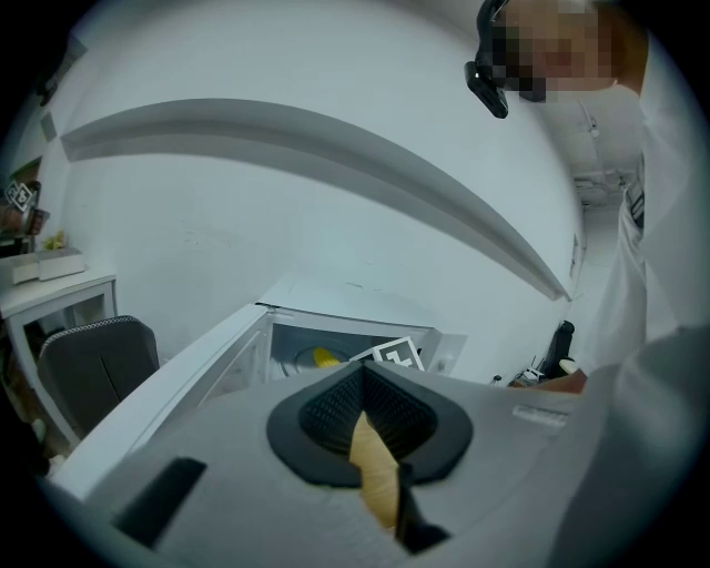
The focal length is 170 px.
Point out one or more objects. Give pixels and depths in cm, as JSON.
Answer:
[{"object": "corn", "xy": [325, 358], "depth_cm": 41.0}]

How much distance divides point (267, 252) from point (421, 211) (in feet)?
2.15

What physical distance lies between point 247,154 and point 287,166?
17.1 centimetres

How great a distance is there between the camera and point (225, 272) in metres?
0.53

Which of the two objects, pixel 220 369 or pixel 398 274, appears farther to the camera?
pixel 398 274

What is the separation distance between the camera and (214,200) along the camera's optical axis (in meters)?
0.47

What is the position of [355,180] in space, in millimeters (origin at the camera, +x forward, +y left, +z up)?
(596, 6, 400)

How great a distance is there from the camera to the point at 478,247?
2.680 feet

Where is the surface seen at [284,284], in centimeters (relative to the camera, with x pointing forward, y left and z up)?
(39.6, 18.0, -0.6)

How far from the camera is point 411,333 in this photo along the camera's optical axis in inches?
13.40

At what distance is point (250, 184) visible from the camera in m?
0.50

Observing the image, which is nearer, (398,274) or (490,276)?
(398,274)

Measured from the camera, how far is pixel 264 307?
0.782 feet

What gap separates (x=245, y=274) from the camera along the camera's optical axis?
1.823 ft

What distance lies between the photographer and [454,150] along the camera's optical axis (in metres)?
0.50

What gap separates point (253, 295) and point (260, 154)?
539 mm

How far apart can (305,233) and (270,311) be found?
412 millimetres

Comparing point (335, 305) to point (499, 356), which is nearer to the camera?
point (335, 305)
